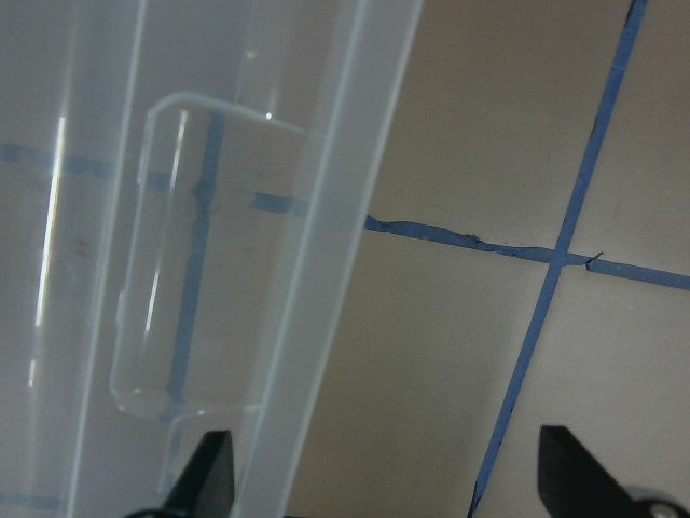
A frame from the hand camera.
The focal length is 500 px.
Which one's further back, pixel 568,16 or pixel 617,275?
Pixel 617,275
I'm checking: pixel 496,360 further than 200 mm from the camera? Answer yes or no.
Yes
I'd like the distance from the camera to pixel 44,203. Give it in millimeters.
290 mm
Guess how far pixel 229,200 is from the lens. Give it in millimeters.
303 mm
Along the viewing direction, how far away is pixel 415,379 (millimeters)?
355 mm
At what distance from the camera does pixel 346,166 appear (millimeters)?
307 mm
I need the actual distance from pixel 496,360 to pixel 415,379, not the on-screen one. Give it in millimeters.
60 mm
